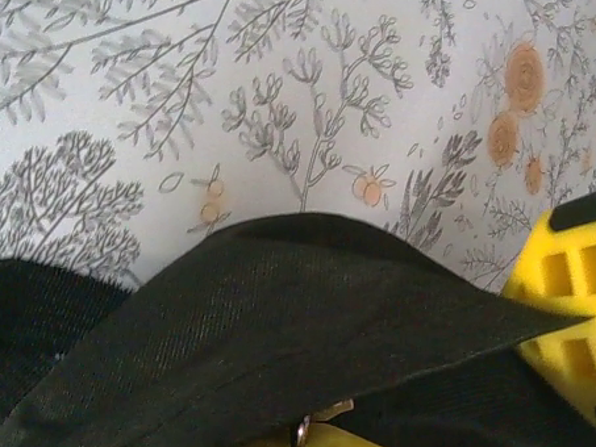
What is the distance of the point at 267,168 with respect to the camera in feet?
0.636

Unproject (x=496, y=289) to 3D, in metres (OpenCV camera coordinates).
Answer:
(0.113, 0.038, 0.291)

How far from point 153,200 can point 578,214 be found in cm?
12.1

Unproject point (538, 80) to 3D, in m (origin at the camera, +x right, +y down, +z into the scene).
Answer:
(0.140, -0.083, 0.306)

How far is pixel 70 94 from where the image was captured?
15.1 cm

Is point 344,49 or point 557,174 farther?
point 557,174

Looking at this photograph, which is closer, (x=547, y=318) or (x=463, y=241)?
(x=547, y=318)

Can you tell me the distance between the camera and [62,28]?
14.9 centimetres

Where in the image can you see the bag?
[258, 321]

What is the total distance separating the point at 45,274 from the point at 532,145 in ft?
0.890

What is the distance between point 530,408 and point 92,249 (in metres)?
0.132

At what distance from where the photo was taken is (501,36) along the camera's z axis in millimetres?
282

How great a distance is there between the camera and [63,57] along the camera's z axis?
5.89 inches

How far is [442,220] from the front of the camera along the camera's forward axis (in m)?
0.258

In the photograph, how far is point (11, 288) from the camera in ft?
0.458

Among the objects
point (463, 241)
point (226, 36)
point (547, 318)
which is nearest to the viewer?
point (547, 318)

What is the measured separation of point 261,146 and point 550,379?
0.398 feet

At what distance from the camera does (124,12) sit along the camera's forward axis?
160 millimetres
